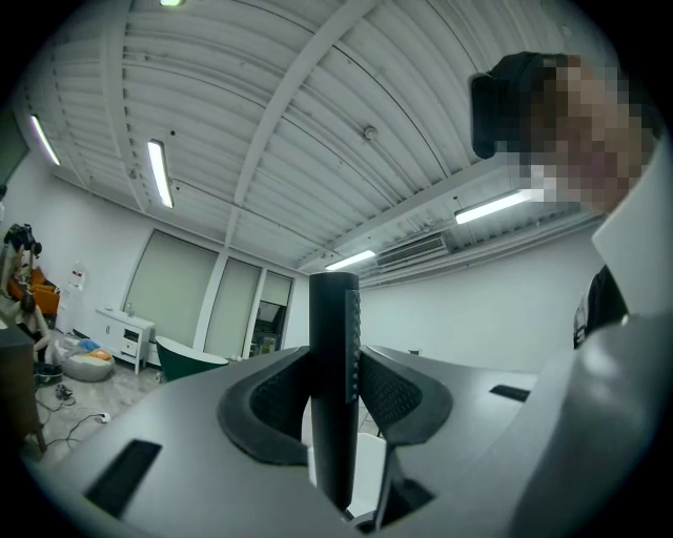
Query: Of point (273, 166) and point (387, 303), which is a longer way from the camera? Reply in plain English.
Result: That would be point (387, 303).
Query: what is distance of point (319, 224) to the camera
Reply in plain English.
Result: It's roughly 2.48 meters from the lens.
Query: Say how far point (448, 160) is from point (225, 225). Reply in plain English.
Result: I get 3.58 meters.
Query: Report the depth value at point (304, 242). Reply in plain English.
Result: Estimated at 3.04 meters.
